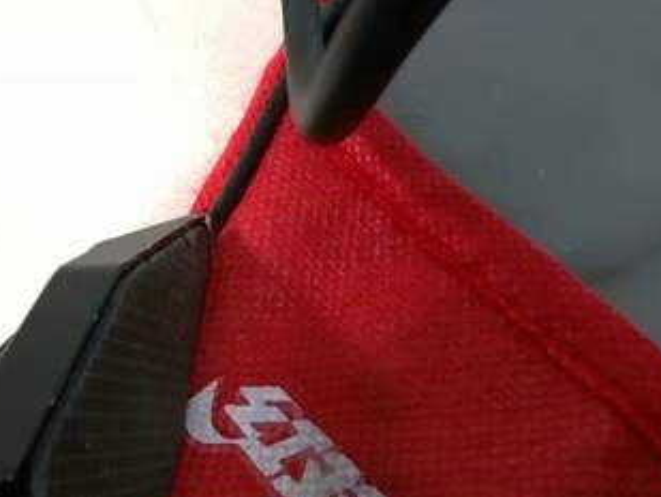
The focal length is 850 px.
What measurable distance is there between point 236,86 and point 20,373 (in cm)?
6.8

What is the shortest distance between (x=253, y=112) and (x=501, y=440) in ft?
0.192

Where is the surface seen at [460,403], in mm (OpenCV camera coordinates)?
(14, 17, 91)

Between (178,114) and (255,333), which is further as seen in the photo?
(178,114)

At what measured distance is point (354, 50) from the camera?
0.065 meters

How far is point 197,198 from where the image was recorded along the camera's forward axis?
0.387ft

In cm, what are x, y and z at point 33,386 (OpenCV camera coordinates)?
(-2.3, 1.0, 6.7)

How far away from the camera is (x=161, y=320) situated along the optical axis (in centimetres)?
8.5

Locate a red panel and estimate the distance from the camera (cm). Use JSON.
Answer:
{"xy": [435, 448], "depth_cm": 8.9}

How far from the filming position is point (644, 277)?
102 mm

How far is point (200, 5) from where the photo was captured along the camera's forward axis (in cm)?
13.6

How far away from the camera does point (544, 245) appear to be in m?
0.106

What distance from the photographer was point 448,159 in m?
0.111

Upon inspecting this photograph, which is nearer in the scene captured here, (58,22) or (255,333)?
(255,333)

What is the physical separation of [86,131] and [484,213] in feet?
0.205

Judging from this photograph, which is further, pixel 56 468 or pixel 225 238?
pixel 225 238

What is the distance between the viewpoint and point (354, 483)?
88mm

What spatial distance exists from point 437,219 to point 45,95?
0.068 meters
